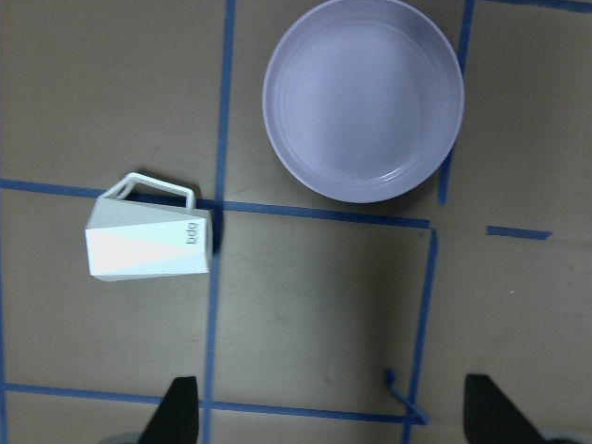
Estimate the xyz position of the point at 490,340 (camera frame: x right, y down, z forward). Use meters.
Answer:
(0.227, 0.139, 0.504)

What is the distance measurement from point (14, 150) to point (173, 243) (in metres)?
0.210

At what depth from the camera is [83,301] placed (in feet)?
1.614

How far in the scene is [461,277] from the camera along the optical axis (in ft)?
1.606

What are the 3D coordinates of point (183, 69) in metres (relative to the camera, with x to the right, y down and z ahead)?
(-0.115, -0.157, 0.447)

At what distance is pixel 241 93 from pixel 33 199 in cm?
25.2

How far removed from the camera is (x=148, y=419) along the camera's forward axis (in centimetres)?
52.0

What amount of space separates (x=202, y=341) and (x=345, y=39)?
1.191 feet

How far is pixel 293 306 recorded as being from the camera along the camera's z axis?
494mm

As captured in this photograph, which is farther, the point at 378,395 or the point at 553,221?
the point at 378,395

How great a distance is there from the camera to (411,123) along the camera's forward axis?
451mm

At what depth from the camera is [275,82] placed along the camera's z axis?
0.434 m

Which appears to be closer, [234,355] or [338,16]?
[338,16]

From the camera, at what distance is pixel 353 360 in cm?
50.7

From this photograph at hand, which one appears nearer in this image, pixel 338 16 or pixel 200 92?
pixel 338 16

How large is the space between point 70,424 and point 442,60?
58.4 cm

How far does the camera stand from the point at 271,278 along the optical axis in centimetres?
48.9

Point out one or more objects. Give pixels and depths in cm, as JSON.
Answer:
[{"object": "white mug", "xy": [146, 248], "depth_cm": 41.1}]
